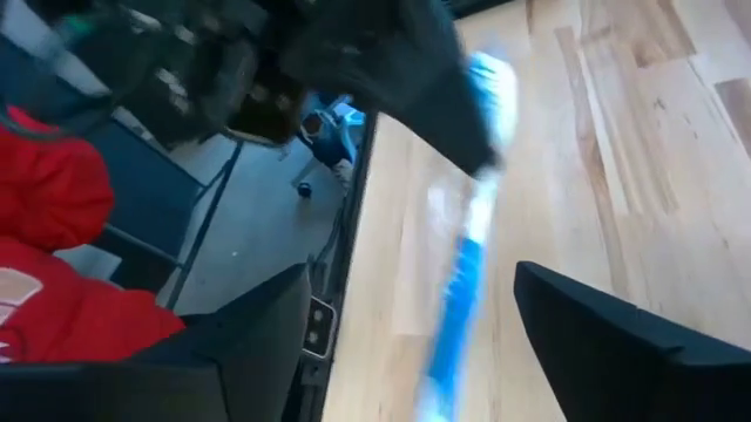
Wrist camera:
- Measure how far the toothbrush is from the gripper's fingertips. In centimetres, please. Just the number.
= 7.9
